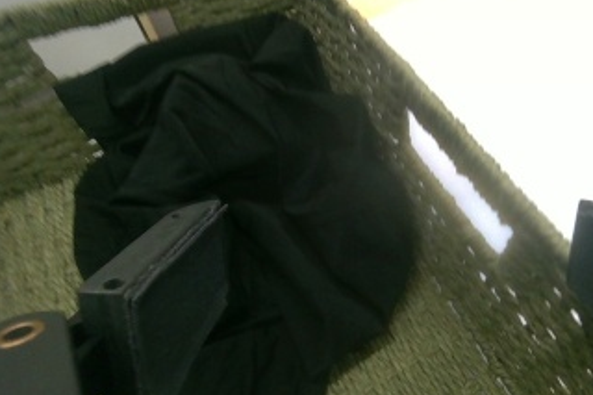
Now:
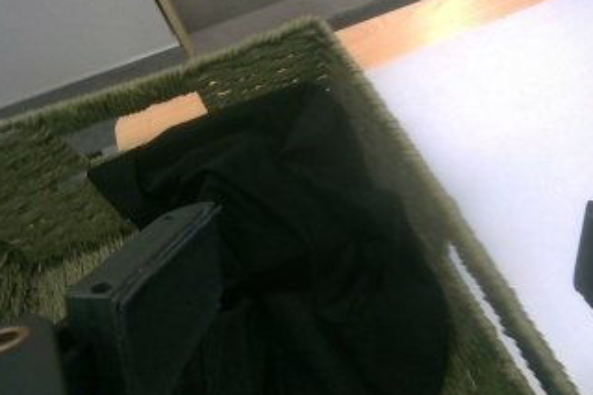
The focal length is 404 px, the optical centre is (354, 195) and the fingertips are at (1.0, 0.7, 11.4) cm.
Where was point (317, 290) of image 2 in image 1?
[284, 193]
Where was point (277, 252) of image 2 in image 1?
[244, 152]
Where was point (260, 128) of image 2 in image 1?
[230, 50]
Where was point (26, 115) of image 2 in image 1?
out of view
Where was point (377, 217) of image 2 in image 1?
[341, 121]
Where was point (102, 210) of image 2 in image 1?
[68, 138]
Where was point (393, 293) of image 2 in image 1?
[357, 191]
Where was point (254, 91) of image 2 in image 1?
[225, 16]
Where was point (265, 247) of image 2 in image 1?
[233, 147]
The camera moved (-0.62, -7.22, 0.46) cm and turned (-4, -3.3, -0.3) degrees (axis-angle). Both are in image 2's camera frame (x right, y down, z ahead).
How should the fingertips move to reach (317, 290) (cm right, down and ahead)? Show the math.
Same point in image 1: (284, 193)
Lens distortion: small
Corrected for the turn = (284, 193) rotated by (4, 3.3, 0.3) degrees = (308, 165)
Disparity in y = 165 - 290 = -125 px
Pixels from centre = 165 - 195 = -30 px
Depth = (focal length × move down - pixels from centre × move ahead) / disparity = (404 × (-7.22) - (-30) × 0.46) / (-125) = (-2916.88 - (-13.8)) / (-125) = -2903.08 / (-125) = 23.2 cm
Right of the camera = (x - centre x) × depth / focal length = (317 - 354) × 23.2 / 404 = -2.1 cm
Down from the camera = (y - centre y) × depth / focal length = (290 - 195) × 23.2 / 404 = 5.5 cm
From the fingertips = (right, down, depth) - fingertips = (-2.1, 5.5, 23.2) - (1.0, 0.7, 11.4) = (-3.1, 4.8, 11.8) cm
Between the fingers? no
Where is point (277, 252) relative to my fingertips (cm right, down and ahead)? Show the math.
Same point in image 1: (244, 152)
Lens distortion: small
Corrected for the turn = (244, 152) rotated by (4, 3.3, 0.3) degrees = (268, 123)
Disparity in y = 123 - 252 = -129 px
Pixels from centre = 123 - 195 = -72 px
Depth = (focal length × move down - pixels from centre × move ahead) / disparity = (404 × (-7.22) - (-72) × 0.46) / (-129) = (-2916.88 - (-33.12)) / (-129) = -2883.76 / (-129) = 22.4 cm
Right of the camera = (x - centre x) × depth / focal length = (277 - 354) × 22.4 / 404 = -4.3 cm
Down from the camera = (y - centre y) × depth / focal length = (252 - 195) × 22.4 / 404 = 3.2 cm
From the fingertips = (right, down, depth) - fingertips = (-4.3, 3.2, 22.4) - (1.0, 0.7, 11.4) = (-5.3, 2.5, 11.0) cm
Between the fingers? no
